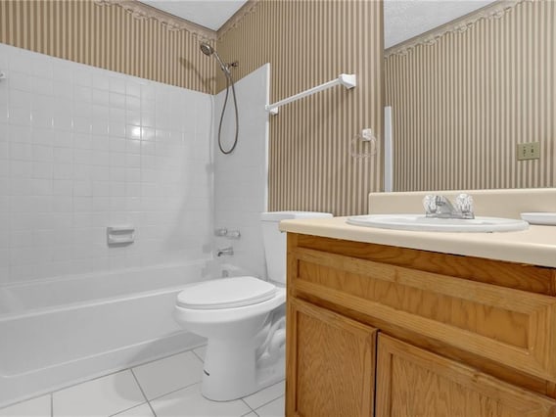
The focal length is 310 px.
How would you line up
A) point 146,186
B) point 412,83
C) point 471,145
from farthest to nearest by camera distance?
point 146,186 > point 412,83 > point 471,145

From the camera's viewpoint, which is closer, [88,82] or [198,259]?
[88,82]

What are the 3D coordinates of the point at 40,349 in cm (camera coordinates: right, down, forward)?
(-111, 66, 144)

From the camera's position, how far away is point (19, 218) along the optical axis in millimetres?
1852

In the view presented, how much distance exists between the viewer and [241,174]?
89.7 inches

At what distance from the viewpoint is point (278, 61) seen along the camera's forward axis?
1.96m

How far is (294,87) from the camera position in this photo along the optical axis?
1.84 m

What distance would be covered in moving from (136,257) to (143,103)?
1.14 metres

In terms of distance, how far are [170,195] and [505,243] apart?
88.8 inches

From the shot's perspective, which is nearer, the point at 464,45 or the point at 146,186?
the point at 464,45

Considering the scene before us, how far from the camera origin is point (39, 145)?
1902mm

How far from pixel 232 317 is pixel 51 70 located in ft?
6.33

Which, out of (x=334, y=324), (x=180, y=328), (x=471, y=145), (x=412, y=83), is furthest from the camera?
(x=180, y=328)

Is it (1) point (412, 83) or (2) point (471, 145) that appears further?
(1) point (412, 83)

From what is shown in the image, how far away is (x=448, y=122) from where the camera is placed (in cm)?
114

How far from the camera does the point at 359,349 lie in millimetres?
776

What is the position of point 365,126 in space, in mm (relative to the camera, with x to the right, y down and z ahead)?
(415, -387, 1443)

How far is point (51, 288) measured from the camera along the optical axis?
6.28 feet

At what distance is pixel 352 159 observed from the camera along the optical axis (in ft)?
4.95

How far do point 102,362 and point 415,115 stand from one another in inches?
74.3

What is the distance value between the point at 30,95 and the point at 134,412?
1886 mm

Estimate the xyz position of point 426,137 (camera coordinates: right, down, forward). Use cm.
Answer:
(59, -28, 122)

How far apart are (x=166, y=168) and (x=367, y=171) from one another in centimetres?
159
